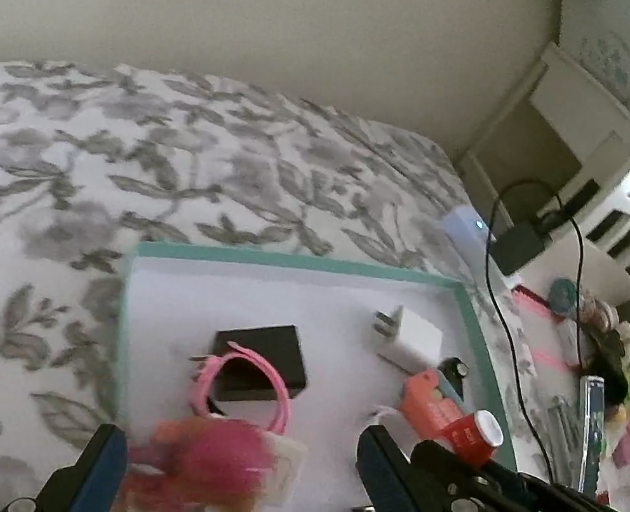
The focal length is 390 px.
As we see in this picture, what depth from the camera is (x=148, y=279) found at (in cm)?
24.9

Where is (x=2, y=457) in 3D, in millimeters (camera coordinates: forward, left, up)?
(141, 170, -105)

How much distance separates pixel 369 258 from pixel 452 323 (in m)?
0.101

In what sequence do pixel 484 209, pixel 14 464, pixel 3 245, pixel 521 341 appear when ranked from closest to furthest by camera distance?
pixel 14 464, pixel 3 245, pixel 521 341, pixel 484 209

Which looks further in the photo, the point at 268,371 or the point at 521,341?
the point at 521,341

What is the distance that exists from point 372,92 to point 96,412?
55.7cm

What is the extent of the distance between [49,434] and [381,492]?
0.186m

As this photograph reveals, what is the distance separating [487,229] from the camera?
45.6cm

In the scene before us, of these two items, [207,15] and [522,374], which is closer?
[522,374]

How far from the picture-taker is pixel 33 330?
0.638 ft

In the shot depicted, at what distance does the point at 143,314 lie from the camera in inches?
9.17

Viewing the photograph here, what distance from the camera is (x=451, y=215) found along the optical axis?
0.450 meters

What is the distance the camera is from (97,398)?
0.190 meters

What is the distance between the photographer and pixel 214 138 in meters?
0.375

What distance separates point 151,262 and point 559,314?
54.6cm

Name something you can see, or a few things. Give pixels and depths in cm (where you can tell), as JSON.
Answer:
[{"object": "black adapter", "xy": [521, 249], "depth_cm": 39.3}, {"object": "blue light", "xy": [480, 225], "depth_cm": 44.9}, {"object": "white lattice basket", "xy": [622, 198]}]

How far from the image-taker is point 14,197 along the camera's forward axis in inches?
9.50

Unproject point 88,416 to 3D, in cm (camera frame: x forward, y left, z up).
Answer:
(18.1, 12.8, -8.9)
